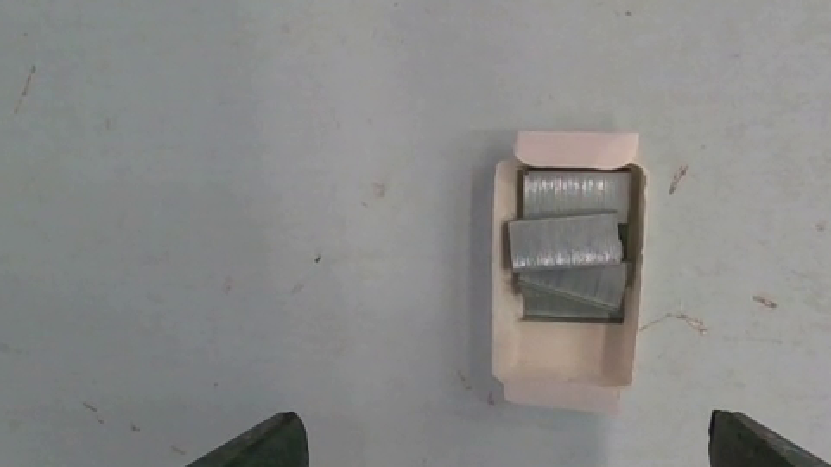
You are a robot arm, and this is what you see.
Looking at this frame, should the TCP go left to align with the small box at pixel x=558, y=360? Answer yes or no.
No
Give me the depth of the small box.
~19.4 centimeters
